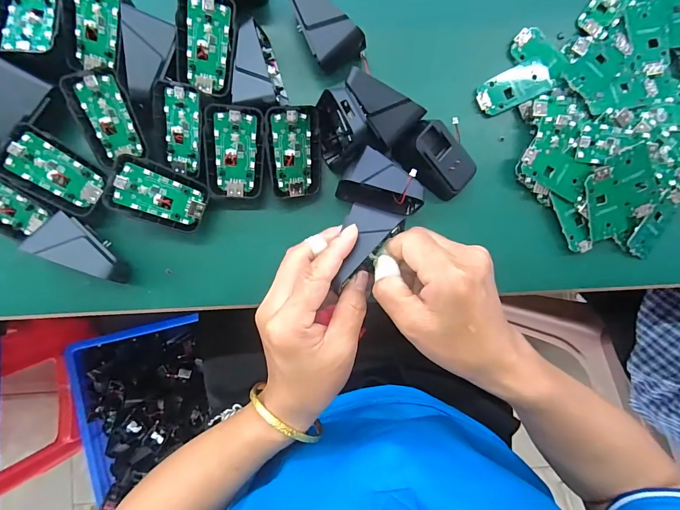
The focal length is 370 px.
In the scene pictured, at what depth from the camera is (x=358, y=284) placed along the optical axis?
0.26 m

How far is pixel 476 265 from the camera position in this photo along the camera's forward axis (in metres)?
0.23

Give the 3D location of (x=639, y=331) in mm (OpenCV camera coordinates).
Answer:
(416, 106, 513)

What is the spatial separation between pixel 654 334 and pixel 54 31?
0.73 meters

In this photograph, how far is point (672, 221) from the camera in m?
0.34

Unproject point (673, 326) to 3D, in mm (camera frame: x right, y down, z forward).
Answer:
(440, 94, 487)

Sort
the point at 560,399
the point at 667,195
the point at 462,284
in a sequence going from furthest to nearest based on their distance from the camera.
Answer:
the point at 667,195
the point at 560,399
the point at 462,284

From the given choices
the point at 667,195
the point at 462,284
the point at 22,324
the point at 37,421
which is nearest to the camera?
the point at 462,284

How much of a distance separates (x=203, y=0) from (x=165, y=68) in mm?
58

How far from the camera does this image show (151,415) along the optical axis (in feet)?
2.80

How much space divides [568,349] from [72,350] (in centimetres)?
105.7

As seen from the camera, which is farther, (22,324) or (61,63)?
(22,324)

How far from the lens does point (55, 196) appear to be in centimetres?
28.8

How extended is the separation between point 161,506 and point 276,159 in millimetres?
282

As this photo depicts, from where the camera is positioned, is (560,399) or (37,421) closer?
(560,399)

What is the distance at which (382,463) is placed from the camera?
10.12 inches

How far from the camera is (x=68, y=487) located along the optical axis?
94.1 cm

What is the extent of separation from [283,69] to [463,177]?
0.598 feet

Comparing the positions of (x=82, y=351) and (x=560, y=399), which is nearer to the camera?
(x=560, y=399)

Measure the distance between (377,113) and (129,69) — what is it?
0.19 meters

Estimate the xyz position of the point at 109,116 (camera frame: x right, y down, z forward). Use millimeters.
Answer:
(-179, -108, 287)

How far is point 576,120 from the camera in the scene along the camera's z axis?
317 millimetres

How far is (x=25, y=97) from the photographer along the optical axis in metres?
0.27
